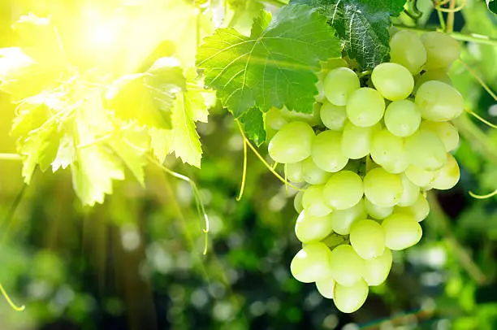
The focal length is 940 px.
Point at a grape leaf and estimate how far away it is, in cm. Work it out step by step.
Location: (270, 61)
Edges: (205, 80), (336, 38)
Apparent size = √((336 − 205)² + (80 − 38)²) = 138 px
Physical size ≈ 7.5 cm
Depth = focal length × physical size / apparent size = 940 × 7.5 / 138 = 51.1 cm
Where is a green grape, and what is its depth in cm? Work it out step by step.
Location: (438, 101)
Edges: (416, 93), (463, 109)
Apparent size = √((463 − 416)² + (109 − 93)²) = 50 px
Physical size ≈ 2.6 cm
Depth = focal length × physical size / apparent size = 940 × 2.6 / 50 = 48.9 cm
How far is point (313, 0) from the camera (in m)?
0.523
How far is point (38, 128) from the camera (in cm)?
58.4
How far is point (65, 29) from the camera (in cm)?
66.1
